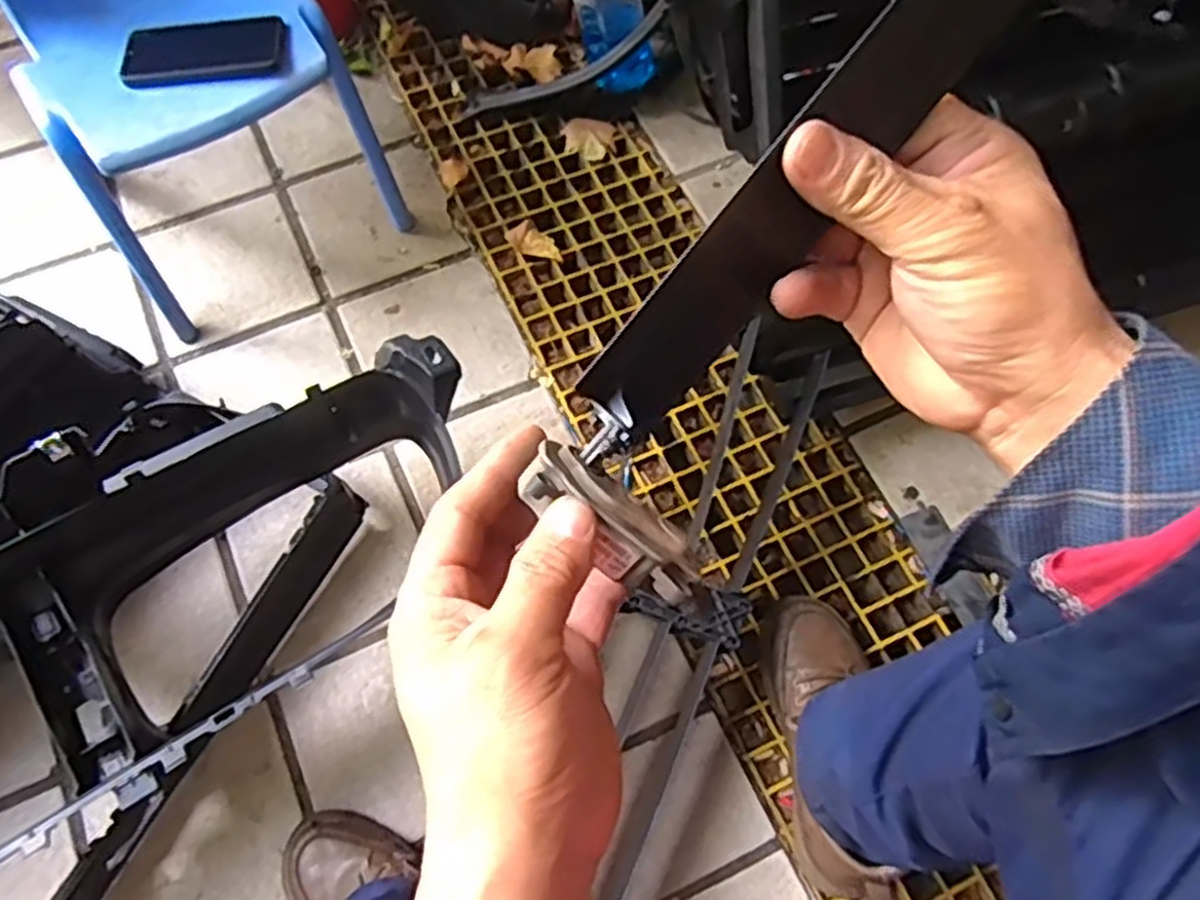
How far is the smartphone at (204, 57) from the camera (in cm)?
84.2
